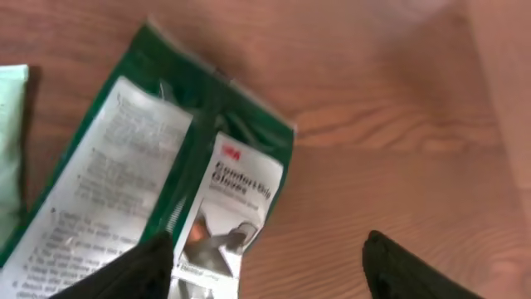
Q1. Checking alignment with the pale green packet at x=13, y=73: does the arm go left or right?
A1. left

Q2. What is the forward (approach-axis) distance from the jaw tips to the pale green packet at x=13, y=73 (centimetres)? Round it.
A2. 8 cm more.

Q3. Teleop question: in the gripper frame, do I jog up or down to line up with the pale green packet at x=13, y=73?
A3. The gripper should go up.

